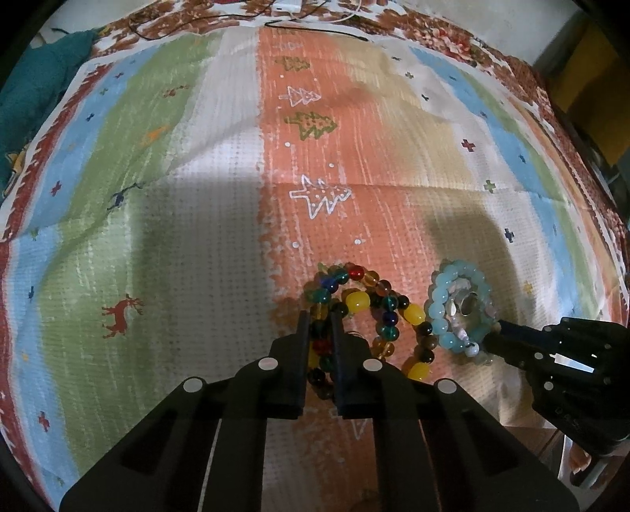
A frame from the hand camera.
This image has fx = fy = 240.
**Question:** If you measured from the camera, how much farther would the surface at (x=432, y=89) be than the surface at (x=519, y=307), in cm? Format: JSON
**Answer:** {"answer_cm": 11.2}

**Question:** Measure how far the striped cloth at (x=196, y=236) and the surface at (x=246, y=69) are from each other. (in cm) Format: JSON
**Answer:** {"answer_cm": 22.0}

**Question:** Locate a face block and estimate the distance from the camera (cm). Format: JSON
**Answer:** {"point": null, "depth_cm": null}

